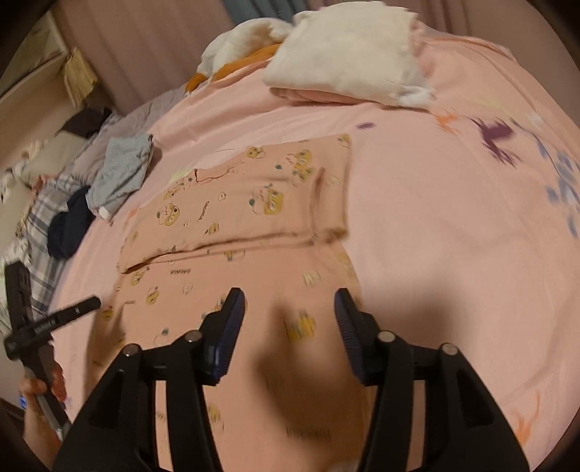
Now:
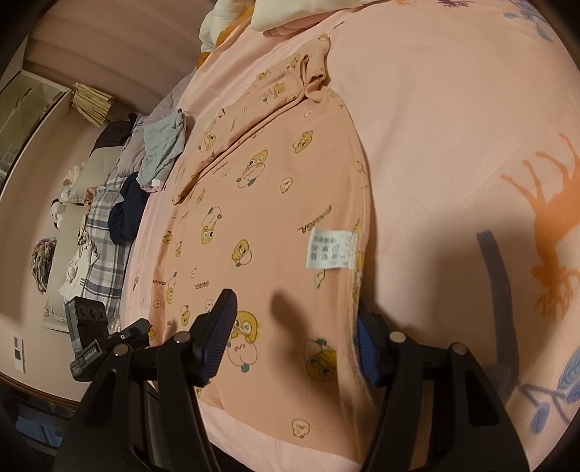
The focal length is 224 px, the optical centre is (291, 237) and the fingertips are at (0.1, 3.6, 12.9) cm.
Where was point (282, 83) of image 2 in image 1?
[281, 193]
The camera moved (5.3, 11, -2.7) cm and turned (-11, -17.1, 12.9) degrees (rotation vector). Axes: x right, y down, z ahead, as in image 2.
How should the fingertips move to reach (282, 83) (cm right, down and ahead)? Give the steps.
Same point in image 1: (281, 193)
Lens distortion: too large to triangulate
Estimated depth ≈ 24.2 cm
Right of the camera ≈ -1.1 cm
Down from the camera ≈ -20.2 cm
From the fingertips = (right, down, depth) − fingertips = (-1.1, -20.2, 24.2) − (0.1, 3.6, 12.9) = (-1.2, -23.8, 11.3) cm
Is that point where the fingertips would close? no
